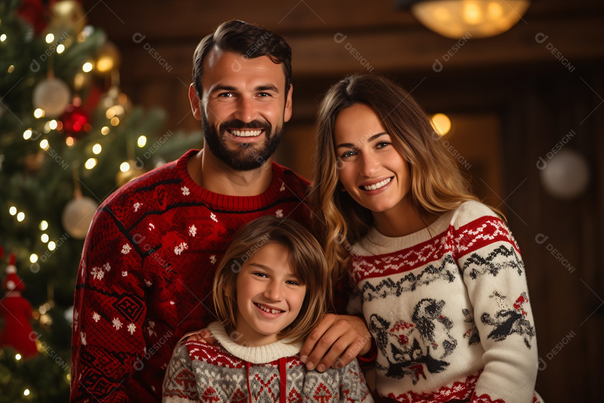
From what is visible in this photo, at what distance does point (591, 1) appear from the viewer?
3994 millimetres

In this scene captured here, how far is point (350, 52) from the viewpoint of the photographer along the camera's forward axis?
408 cm

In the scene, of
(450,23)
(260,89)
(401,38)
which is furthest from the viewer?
(401,38)

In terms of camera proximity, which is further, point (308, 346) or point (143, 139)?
point (143, 139)

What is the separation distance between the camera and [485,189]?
21.9 ft

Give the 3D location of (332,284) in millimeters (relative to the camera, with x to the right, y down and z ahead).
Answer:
(97, 262, 1975)

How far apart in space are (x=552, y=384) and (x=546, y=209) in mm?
1380

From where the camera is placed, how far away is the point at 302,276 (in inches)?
71.2

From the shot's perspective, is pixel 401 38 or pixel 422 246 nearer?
pixel 422 246

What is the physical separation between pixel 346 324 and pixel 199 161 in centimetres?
75

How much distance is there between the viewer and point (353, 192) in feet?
6.14

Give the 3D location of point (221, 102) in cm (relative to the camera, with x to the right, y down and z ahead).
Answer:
(-25, -31, 196)

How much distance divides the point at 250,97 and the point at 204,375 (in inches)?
33.4

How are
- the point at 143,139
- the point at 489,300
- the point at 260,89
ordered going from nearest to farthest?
the point at 489,300 < the point at 260,89 < the point at 143,139

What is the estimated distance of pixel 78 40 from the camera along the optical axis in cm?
293

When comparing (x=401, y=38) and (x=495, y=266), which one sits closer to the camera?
(x=495, y=266)

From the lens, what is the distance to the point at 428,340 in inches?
68.4

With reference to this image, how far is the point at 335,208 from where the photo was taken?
1.98m

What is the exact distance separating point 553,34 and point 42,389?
359 centimetres

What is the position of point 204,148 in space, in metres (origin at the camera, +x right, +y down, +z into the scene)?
(-0.32, -0.17, 2.05)

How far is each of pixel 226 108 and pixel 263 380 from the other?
830 millimetres

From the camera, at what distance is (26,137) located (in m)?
2.73

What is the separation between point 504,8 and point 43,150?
204 cm
